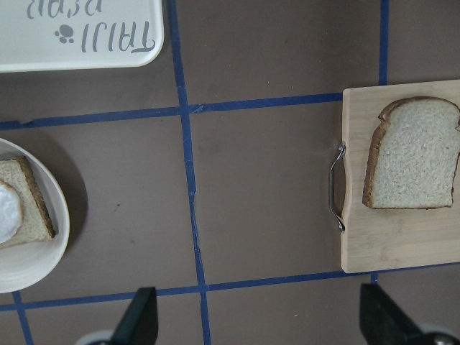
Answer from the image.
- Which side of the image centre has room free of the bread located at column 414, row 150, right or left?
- Left.
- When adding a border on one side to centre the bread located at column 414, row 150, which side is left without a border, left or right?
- Left.
